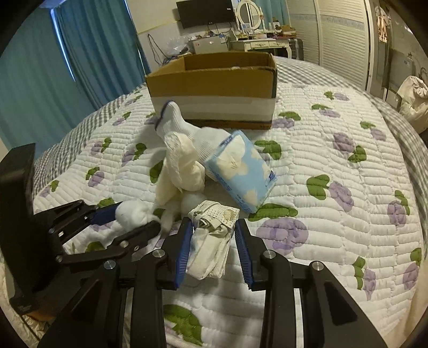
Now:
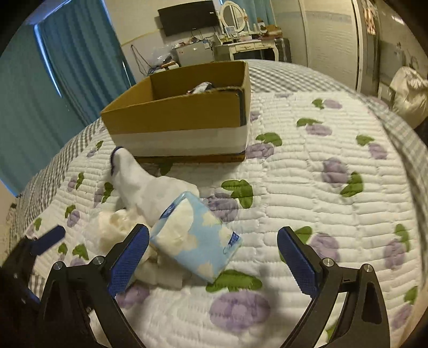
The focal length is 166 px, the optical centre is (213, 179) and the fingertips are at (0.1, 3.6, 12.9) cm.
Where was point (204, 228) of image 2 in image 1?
[252, 159]
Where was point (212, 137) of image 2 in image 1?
[245, 105]
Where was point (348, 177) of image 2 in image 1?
[354, 148]
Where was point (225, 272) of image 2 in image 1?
[263, 206]
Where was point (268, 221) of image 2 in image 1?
[296, 167]
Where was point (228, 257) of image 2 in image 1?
[267, 191]
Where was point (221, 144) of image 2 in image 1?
[253, 112]
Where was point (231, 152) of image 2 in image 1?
[261, 120]
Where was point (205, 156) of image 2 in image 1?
[237, 122]
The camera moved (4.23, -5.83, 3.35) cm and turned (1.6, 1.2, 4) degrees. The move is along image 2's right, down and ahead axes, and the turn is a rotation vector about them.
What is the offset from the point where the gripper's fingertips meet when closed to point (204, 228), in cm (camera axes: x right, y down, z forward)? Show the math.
Match in image 1: (252, 159)
Lens distortion: small
With the camera's turn undone = (252, 159) rotated by (-1.6, -1.2, -4) degrees = (247, 161)
Disparity in y = 161 - 228 = -67 px
Pixels from centre = 161 - 179 = -18 px
Depth = (focal length · move down - pixels from centre · move ahead) / disparity = (166 · (-5.83) - (-18) · 3.35) / (-67) = (-967.78 - (-60.3)) / (-67) = -907.48 / (-67) = 13.5 cm
Right of the camera = (x - centre x) · depth / focal length = (204 - 213) · 13.5 / 166 = -0.7 cm
Down from the camera = (y - centre y) · depth / focal length = (228 - 179) · 13.5 / 166 = 4.0 cm
From the fingertips = (right, down, depth) - fingertips = (-0.7, 4.0, 13.5) - (0.1, 3.6, 12.9) = (-0.8, 0.4, 0.6) cm
Between the fingers? maybe
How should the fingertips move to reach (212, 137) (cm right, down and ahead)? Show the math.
Match in image 1: (245, 105)
Lens distortion: too large to triangulate
Depth by eye ≈ 20.4 cm
Right of the camera = (x - centre x) · depth / focal length = (212 - 213) · 20.4 / 166 = -0.1 cm
Down from the camera = (y - centre y) · depth / focal length = (137 - 179) · 20.4 / 166 = -5.2 cm
From the fingertips = (right, down, depth) - fingertips = (-0.1, -5.2, 20.4) - (0.1, 3.6, 12.9) = (-0.2, -8.8, 7.5) cm
Between the fingers? no
